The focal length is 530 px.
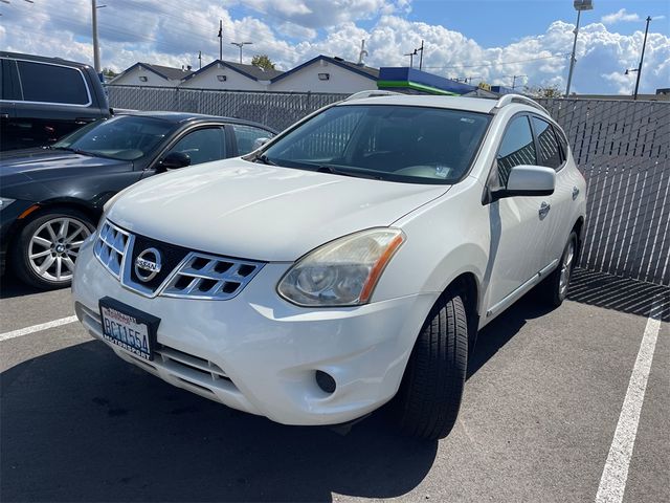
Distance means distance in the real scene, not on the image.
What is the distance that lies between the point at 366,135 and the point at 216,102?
977 cm

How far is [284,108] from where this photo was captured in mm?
10414

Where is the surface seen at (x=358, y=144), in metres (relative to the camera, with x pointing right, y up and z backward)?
(0.15, 0.70, -3.48)

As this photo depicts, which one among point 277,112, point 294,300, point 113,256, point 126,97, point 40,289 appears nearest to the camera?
point 294,300

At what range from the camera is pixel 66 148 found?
5141 mm

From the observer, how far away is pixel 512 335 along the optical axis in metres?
4.22

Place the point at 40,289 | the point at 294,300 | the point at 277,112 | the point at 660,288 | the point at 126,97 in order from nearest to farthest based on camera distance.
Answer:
the point at 294,300 < the point at 40,289 < the point at 660,288 < the point at 277,112 < the point at 126,97

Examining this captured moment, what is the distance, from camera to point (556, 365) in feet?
12.4

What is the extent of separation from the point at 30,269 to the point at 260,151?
214 centimetres

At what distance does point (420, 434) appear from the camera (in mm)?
2525

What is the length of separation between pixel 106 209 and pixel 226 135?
9.31ft

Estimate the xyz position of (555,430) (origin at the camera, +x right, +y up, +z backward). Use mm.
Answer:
(1222, -989, -2938)

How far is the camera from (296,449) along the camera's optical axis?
2584 mm

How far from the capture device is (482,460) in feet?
8.56

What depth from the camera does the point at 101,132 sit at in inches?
208

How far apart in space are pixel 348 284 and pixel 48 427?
1.71 metres

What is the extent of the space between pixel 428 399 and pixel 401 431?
283 mm

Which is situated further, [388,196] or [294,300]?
[388,196]

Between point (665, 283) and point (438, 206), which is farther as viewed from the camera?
point (665, 283)

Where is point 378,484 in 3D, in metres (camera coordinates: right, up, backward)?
(0.20, -1.05, -2.39)

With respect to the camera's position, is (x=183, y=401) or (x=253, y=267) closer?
(x=253, y=267)

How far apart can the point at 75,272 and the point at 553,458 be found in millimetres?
2574

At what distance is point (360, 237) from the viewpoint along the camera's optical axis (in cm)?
218
